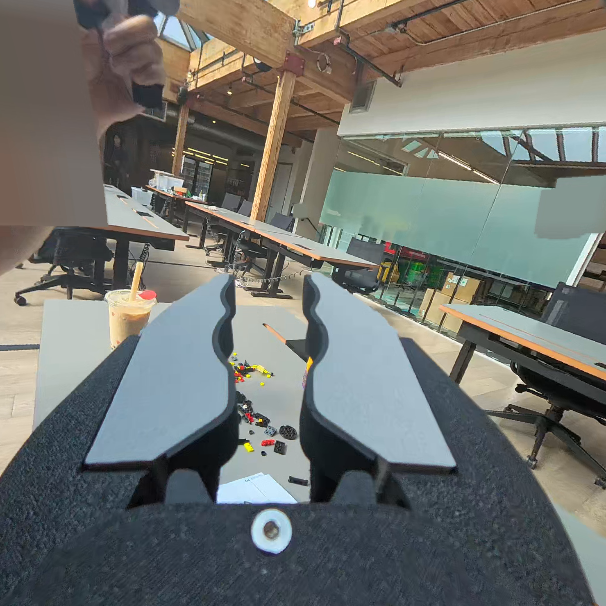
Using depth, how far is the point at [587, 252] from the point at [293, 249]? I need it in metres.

2.668 metres.

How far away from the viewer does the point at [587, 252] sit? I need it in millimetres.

3271 millimetres.

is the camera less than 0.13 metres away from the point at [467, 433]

Yep.

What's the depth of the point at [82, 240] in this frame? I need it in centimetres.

225.5 centimetres.

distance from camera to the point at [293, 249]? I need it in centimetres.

295.4 centimetres.

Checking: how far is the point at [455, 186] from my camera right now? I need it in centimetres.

428.0 centimetres.

